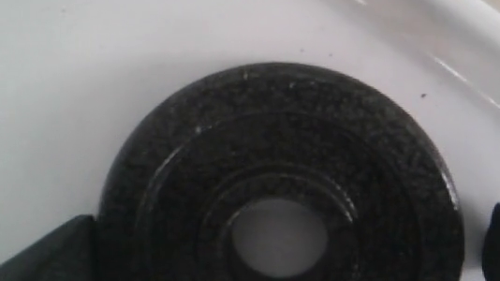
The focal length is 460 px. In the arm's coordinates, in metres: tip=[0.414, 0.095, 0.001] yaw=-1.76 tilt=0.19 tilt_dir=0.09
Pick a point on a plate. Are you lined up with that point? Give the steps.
Plate: pixel (392, 195)
Spot straight below the gripper: (303, 242)
Gap right in the image ≈ 0.022 m
Gap up in the image ≈ 0.016 m
Image right, in the arm's axes = (cos(yaw), sin(yaw)) = (cos(-1.76), sin(-1.76)) = (-0.188, -0.982)
Image up, in the arm's axes = (-sin(yaw), cos(yaw)) = (0.982, -0.188)
Move = gap right · image right + gap up · image up = 0.022 · (-0.188, -0.982) + 0.016 · (0.982, -0.188) = (0.012, -0.025) m
Goal = tip + move = (0.414, 0.095) + (0.012, -0.025) = (0.426, 0.070) m
Length of the move = √(0.012² + (-0.025)²) = 0.028 m
Lined up (within 0.02 m)? 0.028 ≥ 0.02, so no
